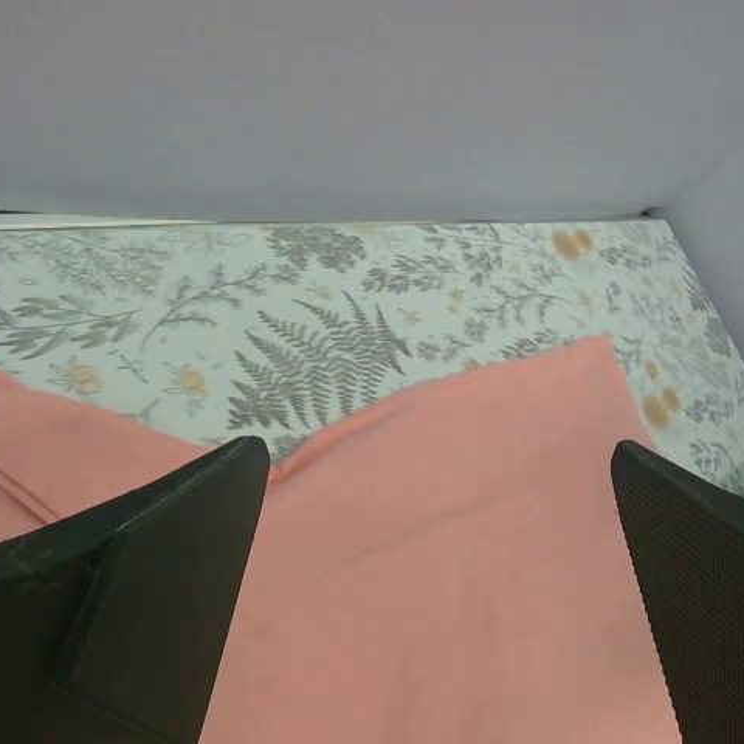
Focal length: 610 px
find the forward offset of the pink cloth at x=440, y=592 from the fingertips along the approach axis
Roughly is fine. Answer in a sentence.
In the pointing direction, the distance still to close between the jaws and the pink cloth at x=440, y=592 is 65 mm.
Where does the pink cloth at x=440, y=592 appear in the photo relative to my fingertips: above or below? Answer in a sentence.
In the photo, the pink cloth at x=440, y=592 is below the fingertips.
